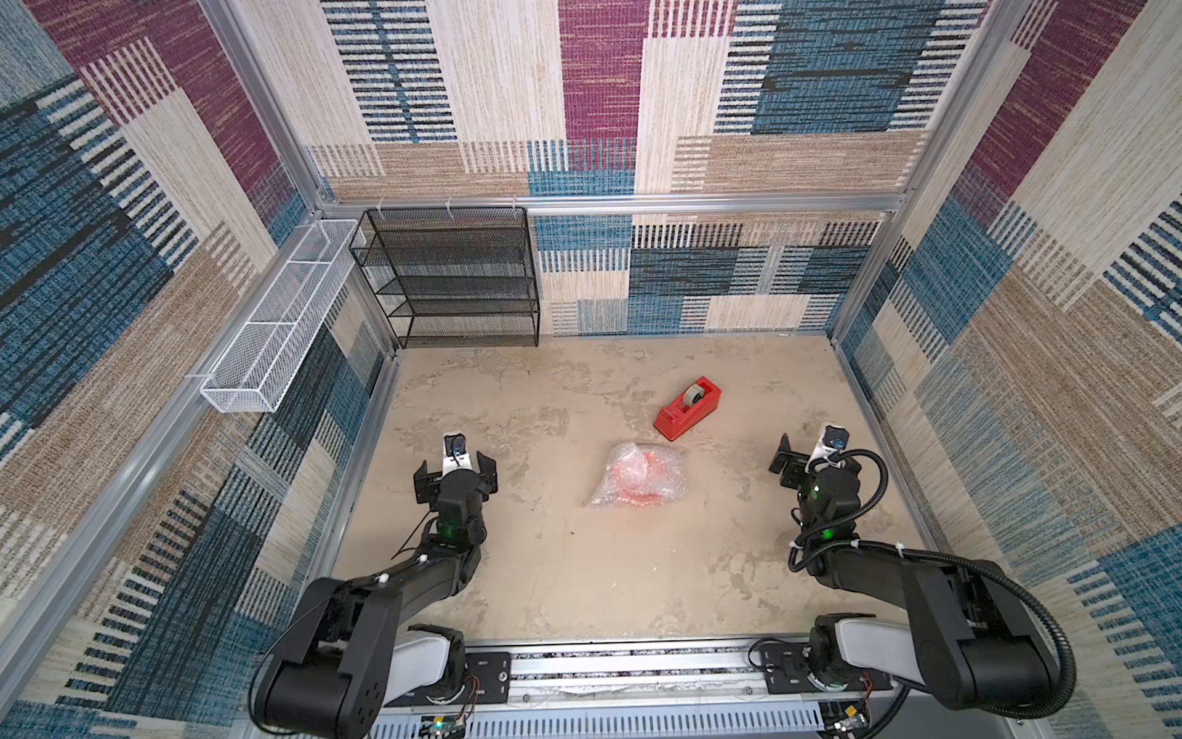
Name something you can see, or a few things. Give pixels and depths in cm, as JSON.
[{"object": "black wire mesh shelf", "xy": [449, 278], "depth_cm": 111.8}, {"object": "white wire mesh basket", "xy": [259, 367], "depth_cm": 72.1}]
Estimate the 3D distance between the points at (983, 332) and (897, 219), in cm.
31.7
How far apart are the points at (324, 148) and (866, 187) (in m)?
1.064
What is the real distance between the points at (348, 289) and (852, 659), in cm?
117.6
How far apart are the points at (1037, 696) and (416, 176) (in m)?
1.132
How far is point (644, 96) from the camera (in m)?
0.815
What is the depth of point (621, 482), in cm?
89.9
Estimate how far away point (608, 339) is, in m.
1.255
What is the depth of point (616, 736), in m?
0.709
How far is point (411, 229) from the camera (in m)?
1.016
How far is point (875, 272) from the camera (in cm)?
109.1
